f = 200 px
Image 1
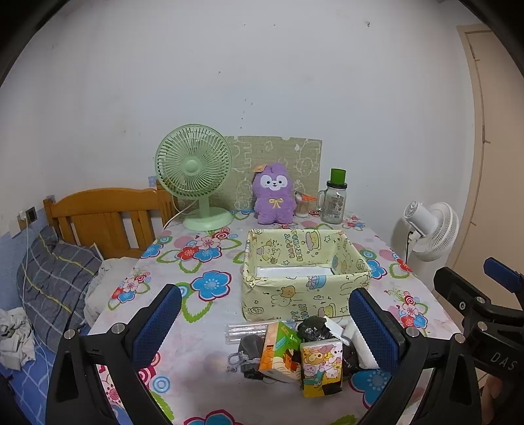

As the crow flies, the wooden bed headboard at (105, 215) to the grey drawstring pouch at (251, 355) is 90.7 centimetres.
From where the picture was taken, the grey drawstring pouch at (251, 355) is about 21.5 centimetres away.
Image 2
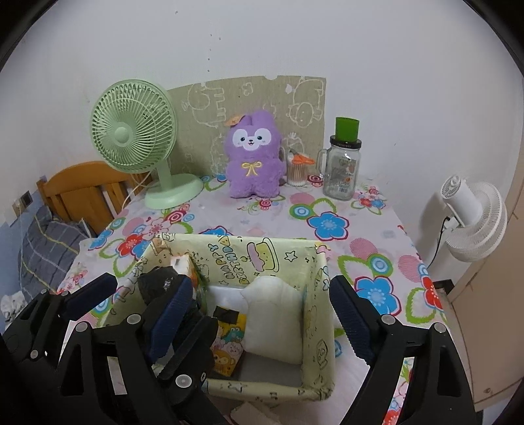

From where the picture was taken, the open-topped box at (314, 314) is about 16.1 centimetres away.
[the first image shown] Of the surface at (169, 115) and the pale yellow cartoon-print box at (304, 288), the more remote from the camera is the surface at (169, 115).
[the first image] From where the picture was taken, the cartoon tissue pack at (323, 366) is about 19.0 centimetres away.
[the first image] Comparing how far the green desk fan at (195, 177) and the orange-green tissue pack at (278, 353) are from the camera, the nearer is the orange-green tissue pack.
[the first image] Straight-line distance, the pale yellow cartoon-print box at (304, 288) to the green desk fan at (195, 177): 40.1 centimetres.
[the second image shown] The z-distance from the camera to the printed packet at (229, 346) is 17.8 centimetres.
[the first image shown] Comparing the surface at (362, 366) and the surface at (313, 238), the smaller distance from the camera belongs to the surface at (362, 366).
